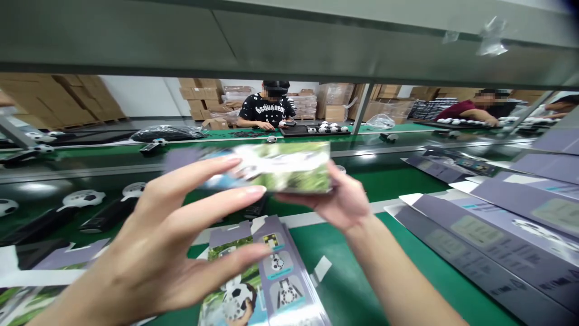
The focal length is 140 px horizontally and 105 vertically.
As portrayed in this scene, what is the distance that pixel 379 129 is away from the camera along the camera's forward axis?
139.5 centimetres

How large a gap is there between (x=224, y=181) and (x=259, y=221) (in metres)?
0.19

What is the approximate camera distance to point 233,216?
349 mm

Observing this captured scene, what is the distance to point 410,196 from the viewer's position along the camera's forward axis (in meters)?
0.34

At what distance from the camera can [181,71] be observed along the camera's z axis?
3.281 ft

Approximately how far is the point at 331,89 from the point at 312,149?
6.34 metres

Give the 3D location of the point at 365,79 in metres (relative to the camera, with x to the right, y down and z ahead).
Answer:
(0.489, -0.729, 0.957)

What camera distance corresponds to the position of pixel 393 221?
1.193 ft

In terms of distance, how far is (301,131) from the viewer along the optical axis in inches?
48.26

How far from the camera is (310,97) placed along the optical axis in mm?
5192

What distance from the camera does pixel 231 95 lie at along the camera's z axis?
18.123ft

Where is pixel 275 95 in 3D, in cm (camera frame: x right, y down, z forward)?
(-15.2, -71.4, 116.3)

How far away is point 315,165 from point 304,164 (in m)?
0.01

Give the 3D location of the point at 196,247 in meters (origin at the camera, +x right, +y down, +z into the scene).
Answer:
(-0.184, 0.217, 0.264)

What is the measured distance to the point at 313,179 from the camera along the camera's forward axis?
0.15 meters

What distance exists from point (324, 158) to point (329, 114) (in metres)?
6.05
